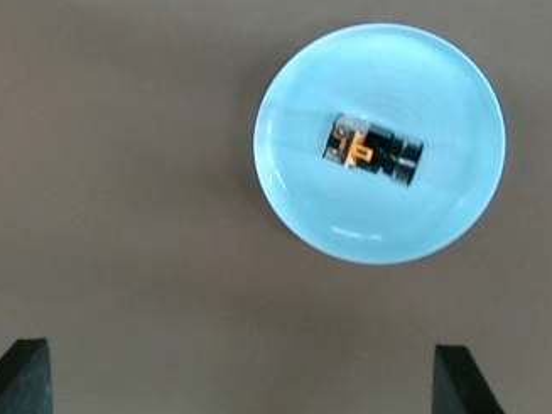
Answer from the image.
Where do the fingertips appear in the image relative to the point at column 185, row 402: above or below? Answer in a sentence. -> In the image, the fingertips are above the point at column 185, row 402.
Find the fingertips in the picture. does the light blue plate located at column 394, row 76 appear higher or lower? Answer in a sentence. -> The light blue plate located at column 394, row 76 is higher in the picture.
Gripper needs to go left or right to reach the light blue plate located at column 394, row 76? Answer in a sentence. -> Compared with the jaws, the light blue plate located at column 394, row 76 is off to the right.
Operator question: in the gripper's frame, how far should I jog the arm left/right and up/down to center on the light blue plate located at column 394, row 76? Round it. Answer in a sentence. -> To line the gripper up with the light blue plate located at column 394, row 76 in its own frame, it should move 0.09 meters to the right and 0.06 meters up.
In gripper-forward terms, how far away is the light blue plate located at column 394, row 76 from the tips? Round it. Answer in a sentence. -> The axial distance from the jaws to the light blue plate located at column 394, row 76 is 0.32 meters.
